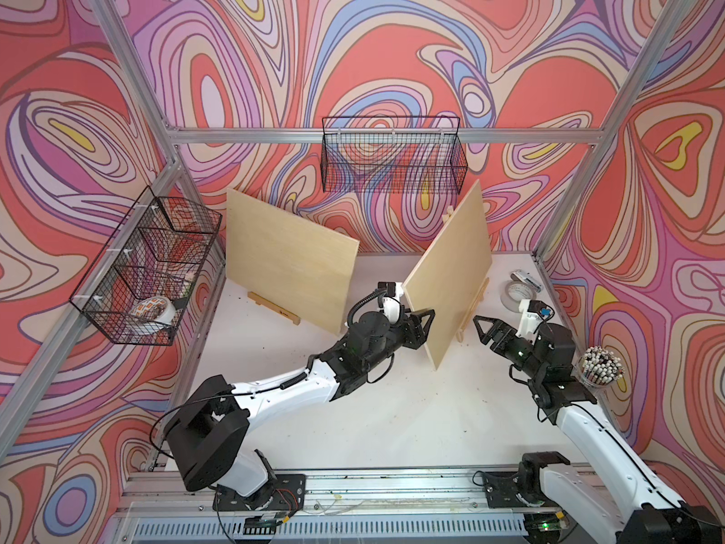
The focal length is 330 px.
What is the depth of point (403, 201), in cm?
110.1
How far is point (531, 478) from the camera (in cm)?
66.4
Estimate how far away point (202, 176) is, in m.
1.010
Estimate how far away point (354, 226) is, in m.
1.177
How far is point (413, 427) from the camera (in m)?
0.867
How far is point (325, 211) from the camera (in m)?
1.129
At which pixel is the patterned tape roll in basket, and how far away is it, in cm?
(162, 310), 72.7 cm
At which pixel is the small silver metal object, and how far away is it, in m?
(525, 277), 1.122 m
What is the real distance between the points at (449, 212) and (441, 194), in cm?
29.8
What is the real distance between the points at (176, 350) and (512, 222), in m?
1.168
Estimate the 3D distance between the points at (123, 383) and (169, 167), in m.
0.579
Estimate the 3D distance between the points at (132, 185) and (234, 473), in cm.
69.4
